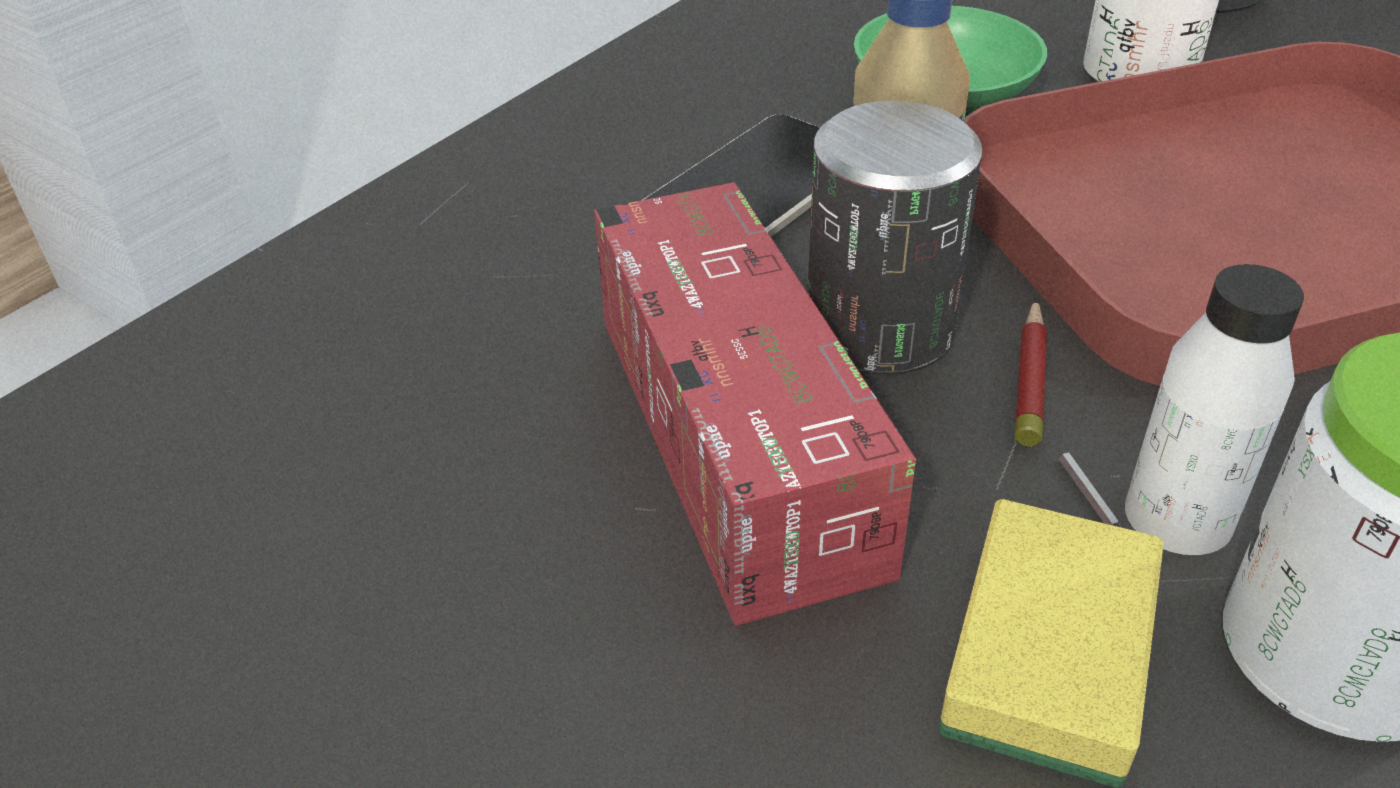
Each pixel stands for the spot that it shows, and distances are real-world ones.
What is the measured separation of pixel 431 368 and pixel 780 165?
247mm

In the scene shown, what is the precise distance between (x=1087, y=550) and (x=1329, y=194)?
1.146 ft

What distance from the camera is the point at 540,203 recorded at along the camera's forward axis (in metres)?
0.703

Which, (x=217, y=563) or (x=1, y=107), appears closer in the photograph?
(x=217, y=563)

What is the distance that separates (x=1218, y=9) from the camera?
862 mm

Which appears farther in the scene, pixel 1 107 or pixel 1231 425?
pixel 1 107

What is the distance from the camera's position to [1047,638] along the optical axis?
1.424 ft

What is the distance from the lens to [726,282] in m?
0.524

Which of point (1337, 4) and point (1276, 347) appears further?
point (1337, 4)

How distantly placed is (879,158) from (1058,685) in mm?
232

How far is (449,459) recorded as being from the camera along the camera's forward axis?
548 millimetres

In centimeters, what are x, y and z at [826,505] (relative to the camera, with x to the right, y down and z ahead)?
(4.6, 4.1, 44.4)

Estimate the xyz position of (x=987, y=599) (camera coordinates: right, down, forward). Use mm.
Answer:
(106, 76, 448)

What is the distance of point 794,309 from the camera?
1.670 feet

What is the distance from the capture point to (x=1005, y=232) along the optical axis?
649 mm

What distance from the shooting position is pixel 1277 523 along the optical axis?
413 mm

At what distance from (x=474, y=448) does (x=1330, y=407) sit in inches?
13.67

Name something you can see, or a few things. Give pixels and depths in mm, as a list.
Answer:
- sponge (1056, 643): 432 mm
- tray (1204, 196): 687 mm
